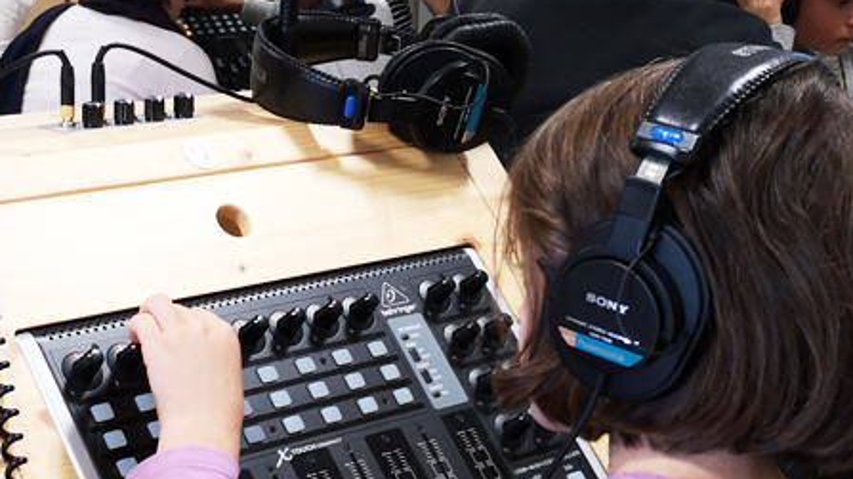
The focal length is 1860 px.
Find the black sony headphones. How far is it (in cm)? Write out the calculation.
Position in the image: (638, 250)
Endpoints: (596, 384), (726, 44)
Size in pixels = sqrt((726 - 596)^2 + (384 - 44)^2) = 364 px
True size: about 19.8 cm
Distance from the camera = focal length * true size / size in pixels = 1860 * 19.8 / 364 = 101.2 cm
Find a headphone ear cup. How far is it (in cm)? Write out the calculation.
Position in the image: (628, 313)
Endpoints: (561, 361), (701, 262)
Size in pixels = sqrt((701 - 561)^2 + (361 - 262)^2) = 171 px
True size: about 9.3 cm
Distance from the camera = focal length * true size / size in pixels = 1860 * 9.3 / 171 = 101.2 cm
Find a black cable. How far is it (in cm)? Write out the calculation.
Position in the image: (159, 62)
Endpoints: (94, 56), (250, 96)
Size in pixels = sqrt((250 - 94)^2 + (96 - 56)^2) = 161 px
True size: about 13.7 cm
Distance from the camera = focal length * true size / size in pixels = 1860 * 13.7 / 161 = 158.3 cm
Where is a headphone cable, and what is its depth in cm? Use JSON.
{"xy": [577, 430], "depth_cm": 106.0}
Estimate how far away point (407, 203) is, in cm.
140.8
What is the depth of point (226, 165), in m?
1.367
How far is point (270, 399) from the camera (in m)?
1.219
